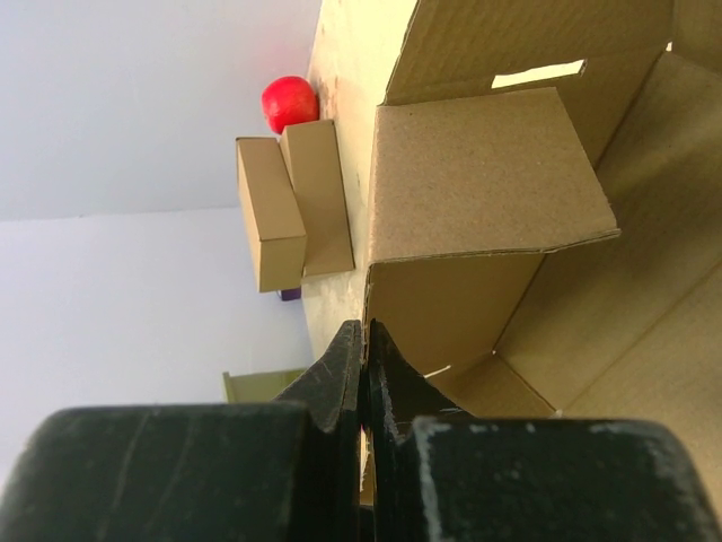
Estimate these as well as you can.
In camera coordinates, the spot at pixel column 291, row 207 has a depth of 19.7 in.
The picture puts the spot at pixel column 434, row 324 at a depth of 7.8 in.
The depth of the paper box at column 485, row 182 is 4.3 in.
